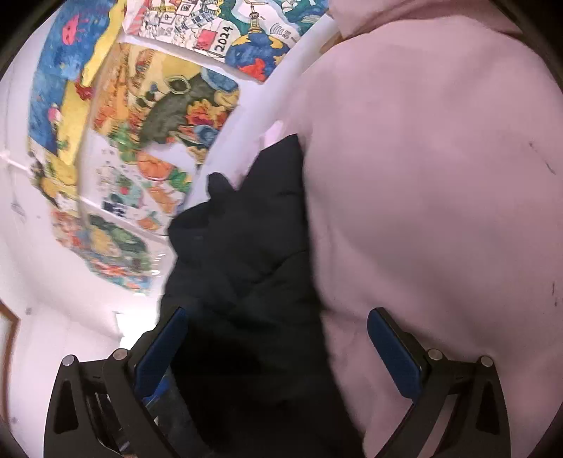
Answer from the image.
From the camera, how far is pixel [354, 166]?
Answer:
approximately 11.0 cm
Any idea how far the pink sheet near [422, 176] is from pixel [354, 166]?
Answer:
approximately 4.7 cm
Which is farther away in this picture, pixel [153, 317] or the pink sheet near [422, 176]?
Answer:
pixel [153, 317]
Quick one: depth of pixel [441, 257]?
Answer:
approximately 6.4 cm
